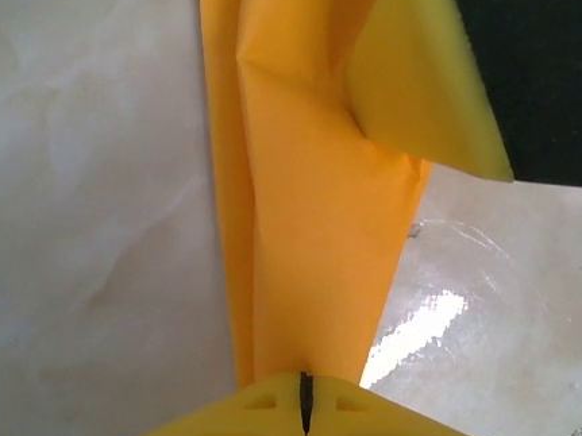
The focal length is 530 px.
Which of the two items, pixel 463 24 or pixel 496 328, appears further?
pixel 496 328

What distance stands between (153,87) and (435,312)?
0.242ft

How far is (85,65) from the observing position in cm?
9.5

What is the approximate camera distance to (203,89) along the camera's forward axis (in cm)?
10.1

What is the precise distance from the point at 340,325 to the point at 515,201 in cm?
4.9

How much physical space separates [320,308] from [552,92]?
60mm

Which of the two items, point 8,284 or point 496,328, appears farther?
point 496,328

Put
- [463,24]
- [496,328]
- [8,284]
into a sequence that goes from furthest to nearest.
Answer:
[496,328] → [8,284] → [463,24]

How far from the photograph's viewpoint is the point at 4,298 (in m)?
0.09

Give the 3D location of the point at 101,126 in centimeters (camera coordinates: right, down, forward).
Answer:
(-3.4, -1.7, 9.7)

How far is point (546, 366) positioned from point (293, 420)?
0.248 feet

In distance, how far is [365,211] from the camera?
0.351 ft

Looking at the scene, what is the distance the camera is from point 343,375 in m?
0.11

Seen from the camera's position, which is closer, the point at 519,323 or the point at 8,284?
the point at 8,284

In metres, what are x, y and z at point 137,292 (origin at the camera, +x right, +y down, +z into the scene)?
(-0.029, 0.014, 0.100)

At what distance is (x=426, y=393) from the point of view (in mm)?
115

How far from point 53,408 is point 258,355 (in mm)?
38

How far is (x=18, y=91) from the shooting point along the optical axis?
0.305 feet

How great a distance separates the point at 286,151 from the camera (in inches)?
4.01

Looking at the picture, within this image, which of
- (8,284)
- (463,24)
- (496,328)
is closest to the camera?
(463,24)

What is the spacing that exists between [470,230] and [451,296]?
0.049 ft

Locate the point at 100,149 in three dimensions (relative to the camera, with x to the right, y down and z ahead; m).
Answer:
(-0.034, -0.012, 0.097)

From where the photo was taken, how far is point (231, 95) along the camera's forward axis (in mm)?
100
